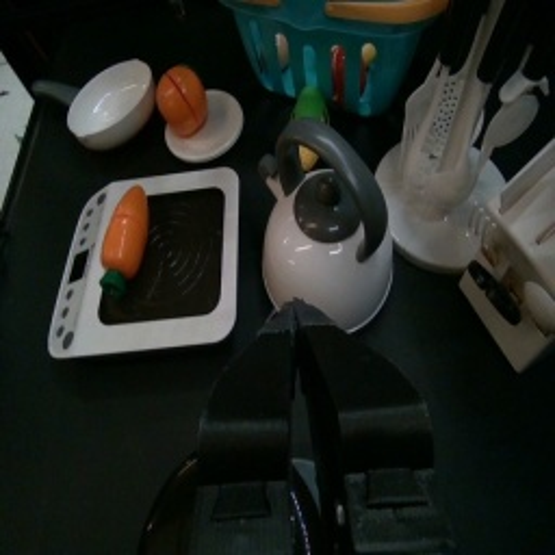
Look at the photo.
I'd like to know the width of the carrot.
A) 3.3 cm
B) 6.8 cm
A

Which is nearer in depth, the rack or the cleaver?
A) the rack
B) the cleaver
B

